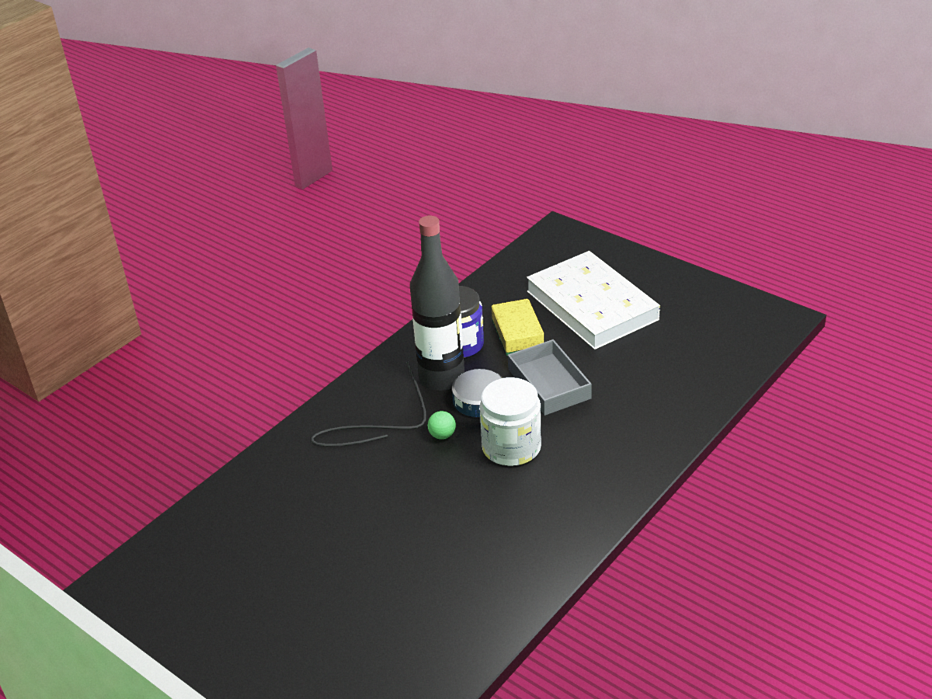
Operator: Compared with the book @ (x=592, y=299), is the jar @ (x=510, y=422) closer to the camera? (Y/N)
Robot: Y
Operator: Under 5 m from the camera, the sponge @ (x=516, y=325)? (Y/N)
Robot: Y
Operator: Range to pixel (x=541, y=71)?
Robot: Approx. 4.61 m
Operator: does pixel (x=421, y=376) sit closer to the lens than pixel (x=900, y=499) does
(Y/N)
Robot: Y
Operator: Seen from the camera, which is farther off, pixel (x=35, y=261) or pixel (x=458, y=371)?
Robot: Pixel (x=35, y=261)
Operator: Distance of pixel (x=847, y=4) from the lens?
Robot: Approx. 4.07 m
